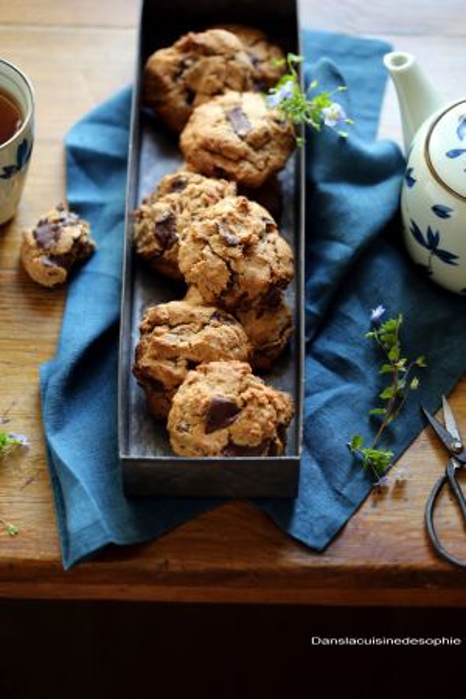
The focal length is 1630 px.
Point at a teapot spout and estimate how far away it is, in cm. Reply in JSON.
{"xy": [410, 93], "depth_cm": 95.2}
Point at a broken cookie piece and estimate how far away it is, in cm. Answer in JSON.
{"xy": [56, 246], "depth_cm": 94.2}
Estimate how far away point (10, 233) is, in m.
0.978
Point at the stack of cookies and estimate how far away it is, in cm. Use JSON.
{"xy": [218, 249], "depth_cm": 87.0}
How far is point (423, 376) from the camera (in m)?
0.920
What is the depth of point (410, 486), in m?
0.884
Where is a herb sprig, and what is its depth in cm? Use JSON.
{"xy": [389, 393], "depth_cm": 90.1}
